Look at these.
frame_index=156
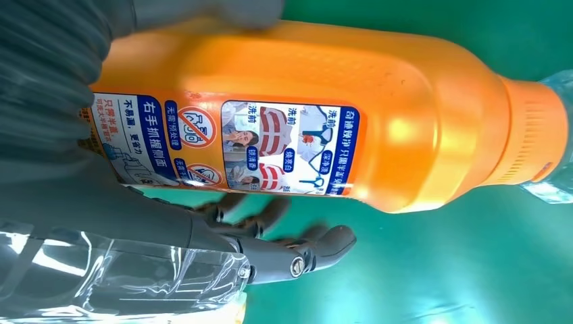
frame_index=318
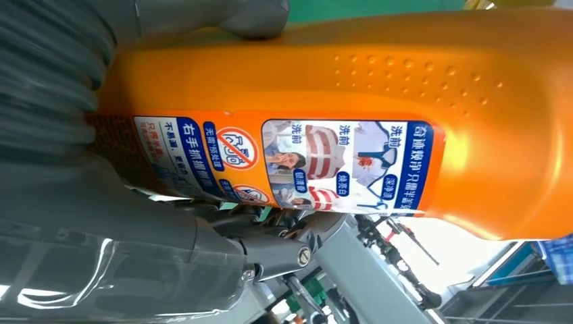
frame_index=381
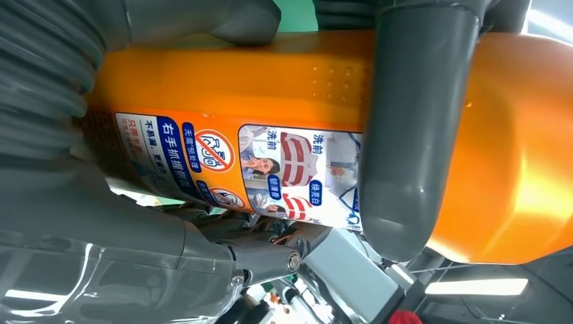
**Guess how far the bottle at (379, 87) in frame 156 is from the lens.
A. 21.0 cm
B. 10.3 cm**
B

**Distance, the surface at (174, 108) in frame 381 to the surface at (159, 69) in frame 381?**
1.6 cm

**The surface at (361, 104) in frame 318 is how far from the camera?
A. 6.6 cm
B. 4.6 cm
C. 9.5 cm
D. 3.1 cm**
C

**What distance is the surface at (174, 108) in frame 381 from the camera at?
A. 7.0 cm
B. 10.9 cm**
B

